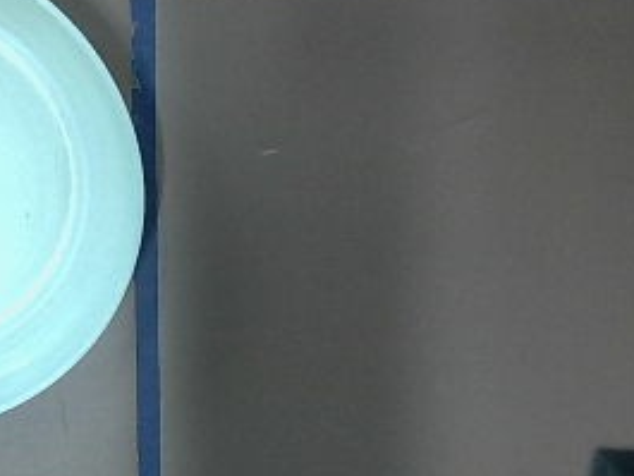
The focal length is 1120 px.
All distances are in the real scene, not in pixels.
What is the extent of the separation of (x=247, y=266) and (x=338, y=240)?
39 mm

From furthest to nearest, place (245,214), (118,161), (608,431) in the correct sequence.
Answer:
(608,431) > (245,214) > (118,161)

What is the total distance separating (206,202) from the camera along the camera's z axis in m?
0.461

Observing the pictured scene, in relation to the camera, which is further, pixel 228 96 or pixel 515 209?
pixel 515 209

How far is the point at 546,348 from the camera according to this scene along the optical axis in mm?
499

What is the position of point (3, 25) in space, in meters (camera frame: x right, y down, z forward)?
(-0.121, -0.082, 0.420)

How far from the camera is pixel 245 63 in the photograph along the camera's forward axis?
44.9 cm

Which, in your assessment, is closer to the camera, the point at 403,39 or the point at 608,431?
the point at 403,39

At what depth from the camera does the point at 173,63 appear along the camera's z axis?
44.4cm

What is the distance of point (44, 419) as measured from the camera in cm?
47.6

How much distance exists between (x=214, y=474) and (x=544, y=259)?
0.169 metres

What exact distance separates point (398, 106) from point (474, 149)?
37 mm

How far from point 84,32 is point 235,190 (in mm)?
89

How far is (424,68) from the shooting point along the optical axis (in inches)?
18.08

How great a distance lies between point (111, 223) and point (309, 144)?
8.7 centimetres

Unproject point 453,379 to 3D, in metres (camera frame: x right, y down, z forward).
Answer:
(0.058, 0.061, 0.497)

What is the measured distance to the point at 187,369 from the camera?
47.9 cm

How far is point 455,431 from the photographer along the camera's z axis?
0.504 m

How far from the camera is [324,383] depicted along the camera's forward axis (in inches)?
19.27

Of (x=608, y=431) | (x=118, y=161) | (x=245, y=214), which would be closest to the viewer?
(x=118, y=161)

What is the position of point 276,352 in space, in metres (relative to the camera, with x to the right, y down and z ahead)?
(-0.018, 0.049, 0.483)
